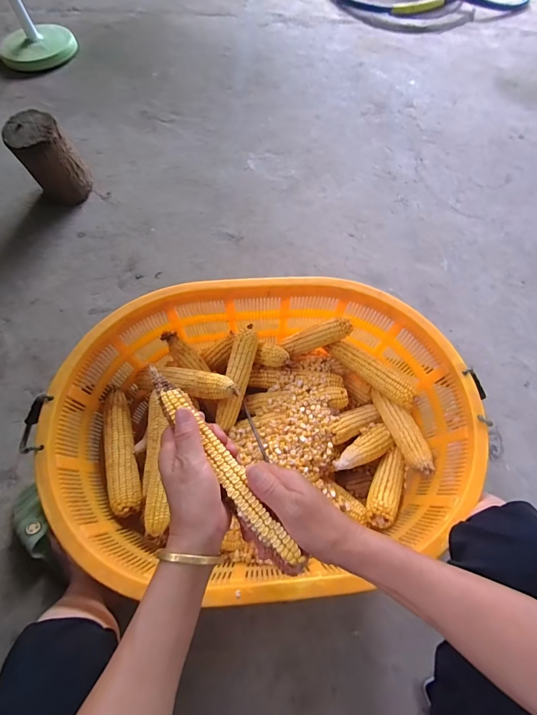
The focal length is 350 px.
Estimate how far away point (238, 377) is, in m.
0.619
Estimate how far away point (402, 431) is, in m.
0.616
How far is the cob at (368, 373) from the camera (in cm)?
66.2
